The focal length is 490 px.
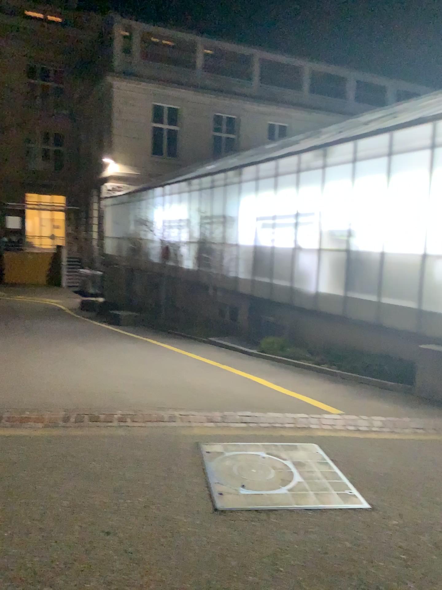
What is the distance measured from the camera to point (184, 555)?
2.72 metres

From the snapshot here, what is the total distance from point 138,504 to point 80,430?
53.1 inches

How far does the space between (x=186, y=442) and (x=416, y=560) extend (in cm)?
206

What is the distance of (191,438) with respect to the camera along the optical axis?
4.38 metres

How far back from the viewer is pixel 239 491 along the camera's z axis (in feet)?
11.3

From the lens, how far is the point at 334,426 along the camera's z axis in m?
4.83

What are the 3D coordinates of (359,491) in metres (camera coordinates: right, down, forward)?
(1.02, 1.48, 3.59)

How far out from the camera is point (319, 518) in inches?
125

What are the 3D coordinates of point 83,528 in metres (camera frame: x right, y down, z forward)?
(-0.82, 1.43, 2.93)

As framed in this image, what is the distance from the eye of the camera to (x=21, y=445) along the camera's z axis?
4012 mm

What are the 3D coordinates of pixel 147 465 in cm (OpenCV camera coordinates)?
(-56, 137, 379)

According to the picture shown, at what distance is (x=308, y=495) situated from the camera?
345 cm

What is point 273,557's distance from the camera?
9.02ft

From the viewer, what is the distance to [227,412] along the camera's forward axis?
498 centimetres
